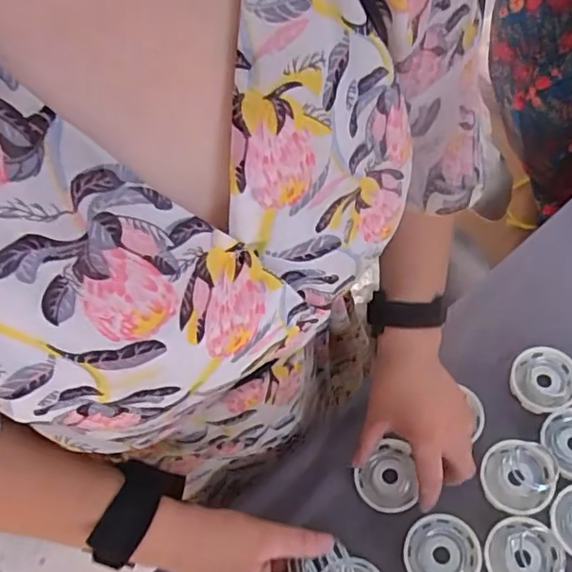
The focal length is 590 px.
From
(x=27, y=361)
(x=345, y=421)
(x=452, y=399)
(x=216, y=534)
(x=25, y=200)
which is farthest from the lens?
(x=345, y=421)

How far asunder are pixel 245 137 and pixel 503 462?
15.47 inches

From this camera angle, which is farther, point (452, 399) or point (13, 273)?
point (452, 399)

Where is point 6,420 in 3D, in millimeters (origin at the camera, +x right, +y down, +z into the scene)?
(-159, 77, 347)

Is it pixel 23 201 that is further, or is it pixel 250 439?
pixel 250 439

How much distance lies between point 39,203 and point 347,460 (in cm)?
38.9

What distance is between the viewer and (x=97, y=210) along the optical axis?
223 mm

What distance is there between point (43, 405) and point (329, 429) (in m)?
0.330

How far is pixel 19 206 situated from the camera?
204mm

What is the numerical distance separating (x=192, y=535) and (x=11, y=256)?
22.5cm

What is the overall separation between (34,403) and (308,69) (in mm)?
181

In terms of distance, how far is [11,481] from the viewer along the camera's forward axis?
33.5cm

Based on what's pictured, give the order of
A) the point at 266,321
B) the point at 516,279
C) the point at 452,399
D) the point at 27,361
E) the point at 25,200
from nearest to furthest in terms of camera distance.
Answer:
the point at 25,200 → the point at 27,361 → the point at 266,321 → the point at 452,399 → the point at 516,279

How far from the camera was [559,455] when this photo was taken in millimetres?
487

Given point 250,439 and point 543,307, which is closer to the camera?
point 250,439

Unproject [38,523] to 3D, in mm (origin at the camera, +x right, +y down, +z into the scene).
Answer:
(-137, 132, 335)

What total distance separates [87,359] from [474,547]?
372mm

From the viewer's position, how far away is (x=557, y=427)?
19.63 inches

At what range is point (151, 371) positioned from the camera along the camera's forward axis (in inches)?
10.33

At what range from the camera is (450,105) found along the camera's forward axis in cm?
37.1

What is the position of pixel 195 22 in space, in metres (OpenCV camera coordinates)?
(-0.032, -0.095, 0.220)

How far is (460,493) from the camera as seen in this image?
1.643 ft

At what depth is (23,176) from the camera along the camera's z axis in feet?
0.650
